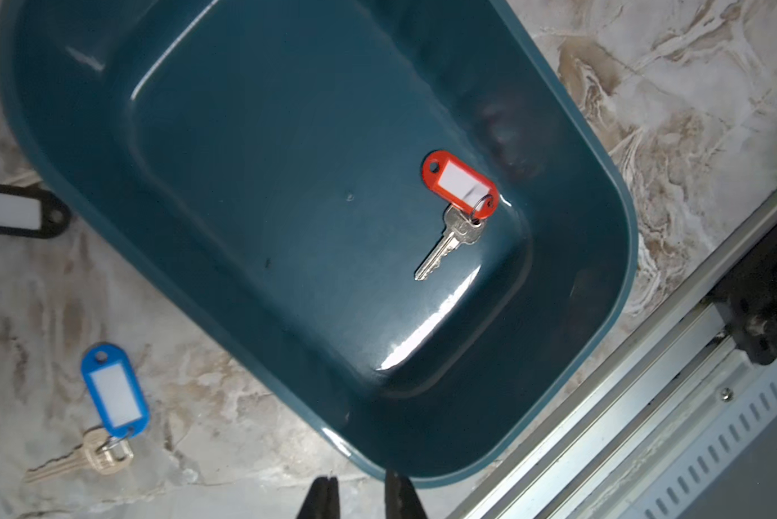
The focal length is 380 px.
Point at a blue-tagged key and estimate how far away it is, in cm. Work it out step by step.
Location: (106, 366)
Opposite edges: (96, 345), (134, 435)
Span in pixels = sqrt((134 - 96)**2 + (435 - 345)**2) = 98 px
True span ~ 4.8 cm
Depth = focal length * true span / span in pixels = 380 * 4.8 / 98 = 18.6 cm
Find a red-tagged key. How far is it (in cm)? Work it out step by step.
Location: (467, 190)
Opposite edges: (425, 160), (495, 209)
Span in pixels = sqrt((495 - 425)**2 + (209 - 160)**2) = 85 px
True span ~ 4.8 cm
Depth = focal length * true span / span in pixels = 380 * 4.8 / 85 = 21.5 cm
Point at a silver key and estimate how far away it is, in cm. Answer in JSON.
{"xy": [463, 230], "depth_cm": 21.9}
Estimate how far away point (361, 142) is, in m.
0.202
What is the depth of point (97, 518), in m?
0.205
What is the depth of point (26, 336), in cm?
18.8
